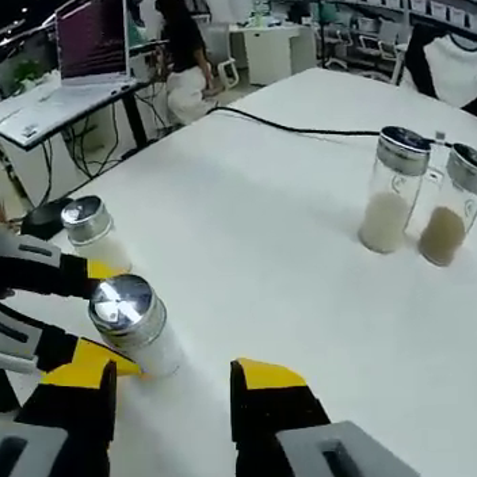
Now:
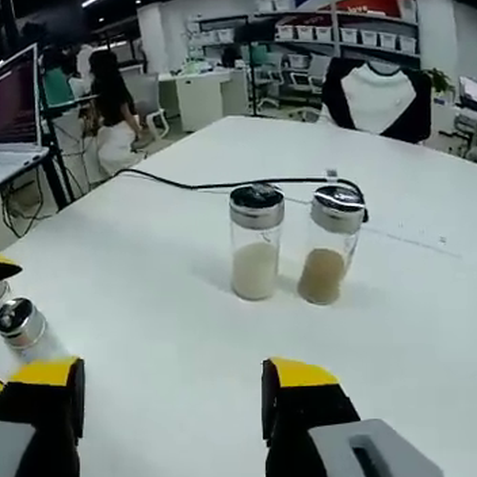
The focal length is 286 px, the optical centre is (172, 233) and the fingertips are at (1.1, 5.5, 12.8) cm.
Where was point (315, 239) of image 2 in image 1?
[442, 195]
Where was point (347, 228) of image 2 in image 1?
out of view
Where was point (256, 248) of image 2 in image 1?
[388, 197]
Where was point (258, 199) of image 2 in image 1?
[407, 142]
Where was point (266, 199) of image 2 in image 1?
[416, 144]
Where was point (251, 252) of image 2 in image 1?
[384, 200]
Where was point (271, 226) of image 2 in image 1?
[417, 173]
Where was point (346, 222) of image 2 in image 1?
out of view
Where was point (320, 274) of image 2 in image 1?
[442, 233]
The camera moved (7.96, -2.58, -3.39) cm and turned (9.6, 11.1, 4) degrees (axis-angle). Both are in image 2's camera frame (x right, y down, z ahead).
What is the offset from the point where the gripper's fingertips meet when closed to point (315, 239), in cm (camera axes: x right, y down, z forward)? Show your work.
Match in image 1: (442, 195)
Lens distortion: too large to triangulate
Depth ≈ 25.9 cm
Right of the camera ≈ 14.2 cm
Down from the camera ≈ 0.5 cm
Offset = (right, down, depth) - fingertips = (14.2, 0.5, 25.9) - (1.1, 5.5, 12.8) = (13.1, -5.0, 13.1) cm
Between the fingers? no
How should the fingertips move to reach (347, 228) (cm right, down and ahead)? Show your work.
Match in image 1: out of view, so can't triangulate
Depth ≈ 22.6 cm
Right of the camera ≈ 16.0 cm
Down from the camera ≈ -0.5 cm
Offset = (right, down, depth) - fingertips = (16.0, -0.5, 22.6) - (1.1, 5.5, 12.8) = (14.9, -6.0, 9.8) cm
Between the fingers? no
